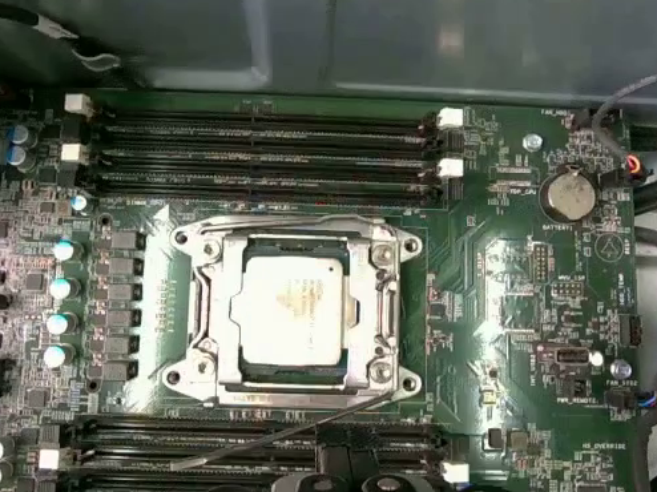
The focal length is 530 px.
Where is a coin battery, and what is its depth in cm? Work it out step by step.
Pixel: (572, 196)
Opposite edges: (549, 216), (587, 178)
Size in the image = sqrt((587 - 549)^2 + (216 - 178)^2) = 54 px
Real size: about 2.2 cm
Depth = focal length * real size / size in the image = 530 * 2.2 / 54 = 21.6 cm
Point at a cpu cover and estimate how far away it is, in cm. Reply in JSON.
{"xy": [198, 317], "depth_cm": 20.9}
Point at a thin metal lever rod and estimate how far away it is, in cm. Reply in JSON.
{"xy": [289, 432], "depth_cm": 20.6}
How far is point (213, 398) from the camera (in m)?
0.207
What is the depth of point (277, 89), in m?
0.223
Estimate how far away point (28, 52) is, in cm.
19.6
